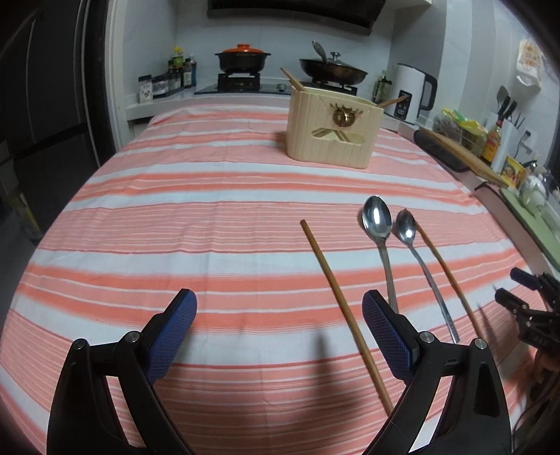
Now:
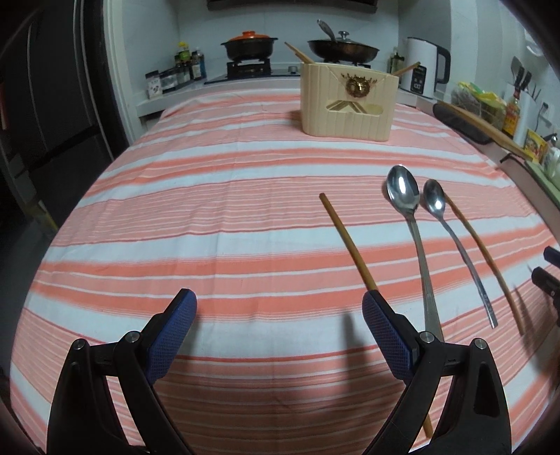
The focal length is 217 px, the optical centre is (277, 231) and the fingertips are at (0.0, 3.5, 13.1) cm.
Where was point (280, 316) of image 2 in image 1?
[265, 329]
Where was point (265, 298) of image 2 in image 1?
[252, 314]
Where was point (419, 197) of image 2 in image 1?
[391, 227]
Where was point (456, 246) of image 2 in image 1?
[423, 272]
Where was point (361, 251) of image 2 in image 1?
[335, 275]
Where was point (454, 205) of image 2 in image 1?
[424, 233]
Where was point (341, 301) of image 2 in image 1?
[318, 318]
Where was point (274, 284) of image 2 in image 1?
[260, 301]
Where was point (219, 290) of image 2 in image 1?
[211, 306]
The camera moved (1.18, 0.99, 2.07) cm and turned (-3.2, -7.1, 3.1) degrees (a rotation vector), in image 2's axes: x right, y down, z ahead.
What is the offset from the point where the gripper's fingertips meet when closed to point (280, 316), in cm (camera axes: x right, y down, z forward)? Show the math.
In image 1: (265, 329)
Lens distortion: small
Corrected for the turn = (265, 329) rotated by (3.2, 7.1, -3.1) degrees = (297, 315)
Disparity in x = 297 - 280 = 17 px
Pixels from centre = 297 - 277 = 20 px
Depth = (focal length * move right - pixels from centre * move ahead) / disparity = (217 * 1.18 - 20 * 2.07) / 17 = (256.06 - 41.4) / 17 = 214.66 / 17 = 12.6 cm
Right of the camera: about 0.1 cm
Down from the camera: about 5.2 cm
Offset = (right, down, depth) - fingertips = (0.1, 5.2, 12.6) - (0.0, 3.5, 13.1) = (0.1, 1.7, -0.5) cm
If I closed now, would that point be between the fingertips? maybe
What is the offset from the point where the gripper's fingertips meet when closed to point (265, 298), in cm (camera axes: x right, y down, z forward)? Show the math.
In image 1: (252, 314)
Lens distortion: small
Corrected for the turn = (252, 314) rotated by (3.2, 7.1, -3.1) degrees = (283, 300)
Disparity in x = 283 - 265 = 18 px
Pixels from centre = 283 - 277 = 6 px
Depth = (focal length * move right - pixels from centre * move ahead) / disparity = (217 * 1.18 - 6 * 2.07) / 18 = (256.06 - 12.42) / 18 = 243.64 / 18 = 13.5 cm
Right of the camera: about -0.8 cm
Down from the camera: about 4.4 cm
Offset = (right, down, depth) - fingertips = (-0.8, 4.4, 13.5) - (0.0, 3.5, 13.1) = (-0.8, 0.9, 0.4) cm
If I closed now, would that point be between the fingertips? maybe
